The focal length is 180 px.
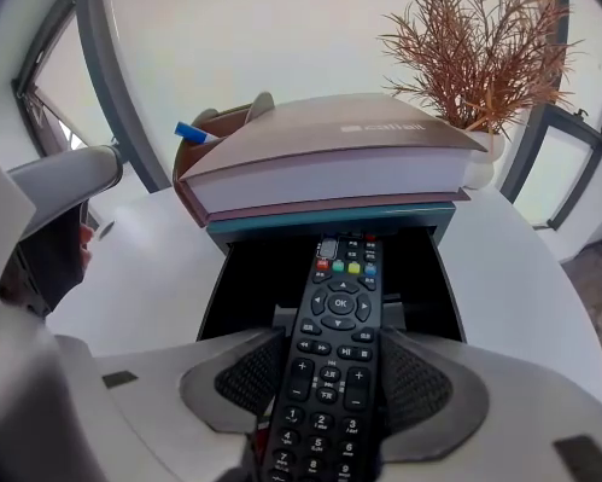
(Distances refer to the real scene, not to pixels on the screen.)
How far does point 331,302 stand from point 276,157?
7.6 centimetres

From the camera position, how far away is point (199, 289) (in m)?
0.17

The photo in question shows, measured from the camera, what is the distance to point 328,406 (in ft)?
0.20

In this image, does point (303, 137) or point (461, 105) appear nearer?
point (303, 137)

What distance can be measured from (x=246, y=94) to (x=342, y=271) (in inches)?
26.25

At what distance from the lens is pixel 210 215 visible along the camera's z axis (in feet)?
0.36

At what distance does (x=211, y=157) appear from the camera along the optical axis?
0.10 meters

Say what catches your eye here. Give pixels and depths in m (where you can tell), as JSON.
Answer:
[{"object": "dried reddish plant", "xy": [474, 42]}, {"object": "remote control", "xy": [328, 416]}, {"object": "black box", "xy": [433, 284], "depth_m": 0.080}, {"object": "thick brown book", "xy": [329, 163], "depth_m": 0.080}]

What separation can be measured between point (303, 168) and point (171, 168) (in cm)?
90.4

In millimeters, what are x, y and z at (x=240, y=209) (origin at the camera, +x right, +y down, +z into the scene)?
(-36, -19, 107)

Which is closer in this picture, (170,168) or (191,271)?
(191,271)

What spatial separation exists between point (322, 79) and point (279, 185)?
23.24 inches

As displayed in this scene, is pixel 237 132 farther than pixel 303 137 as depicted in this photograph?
Yes

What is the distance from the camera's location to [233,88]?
1.593 ft

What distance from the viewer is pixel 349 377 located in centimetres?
6.8

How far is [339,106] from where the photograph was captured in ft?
0.48

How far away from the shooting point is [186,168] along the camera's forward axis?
19.9cm

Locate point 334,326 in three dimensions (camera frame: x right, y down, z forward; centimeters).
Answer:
(1.6, 4.2, 8.3)
